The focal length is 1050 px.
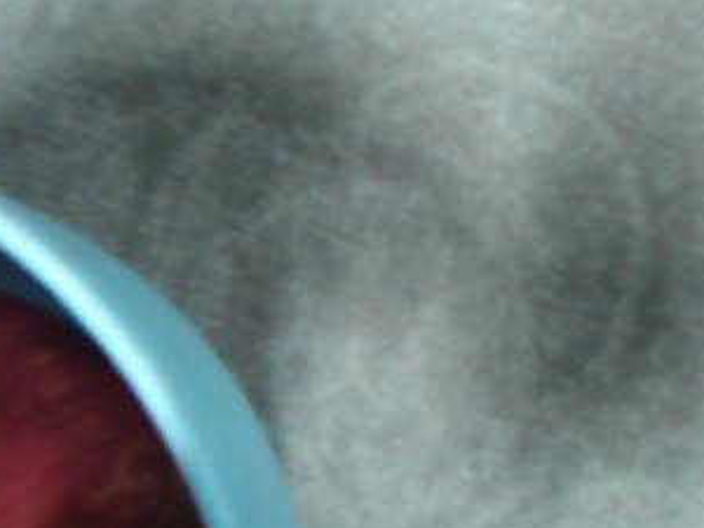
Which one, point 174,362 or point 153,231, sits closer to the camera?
point 174,362

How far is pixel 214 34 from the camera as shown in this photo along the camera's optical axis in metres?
0.162

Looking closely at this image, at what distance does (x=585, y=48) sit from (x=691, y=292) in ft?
0.119

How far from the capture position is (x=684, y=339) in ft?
0.465

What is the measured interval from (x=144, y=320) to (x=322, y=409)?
0.049m

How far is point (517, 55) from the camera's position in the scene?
148 mm

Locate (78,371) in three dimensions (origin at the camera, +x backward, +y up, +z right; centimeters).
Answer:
(-12.6, -1.3, -3.2)

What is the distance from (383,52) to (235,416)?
0.193 feet

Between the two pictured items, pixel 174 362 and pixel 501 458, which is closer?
pixel 174 362

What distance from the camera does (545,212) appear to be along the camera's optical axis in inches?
5.80

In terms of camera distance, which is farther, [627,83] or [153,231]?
[153,231]

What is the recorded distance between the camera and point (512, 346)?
149 mm

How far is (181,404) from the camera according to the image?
10.4cm

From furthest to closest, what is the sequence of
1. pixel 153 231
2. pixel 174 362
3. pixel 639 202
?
1. pixel 153 231
2. pixel 639 202
3. pixel 174 362

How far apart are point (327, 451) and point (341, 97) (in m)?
0.052

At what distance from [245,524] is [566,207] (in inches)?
2.63

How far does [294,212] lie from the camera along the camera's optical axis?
15.9cm

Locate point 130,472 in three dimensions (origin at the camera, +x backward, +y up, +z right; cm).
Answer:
(-12.2, -2.4, -2.6)

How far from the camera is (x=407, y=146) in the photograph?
15.3 cm

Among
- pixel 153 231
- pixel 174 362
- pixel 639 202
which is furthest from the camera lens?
pixel 153 231

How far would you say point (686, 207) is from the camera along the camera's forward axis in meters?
0.142

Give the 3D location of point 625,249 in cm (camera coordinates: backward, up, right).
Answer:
(-14.4, 0.2, 3.7)

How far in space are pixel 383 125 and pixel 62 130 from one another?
0.052 metres
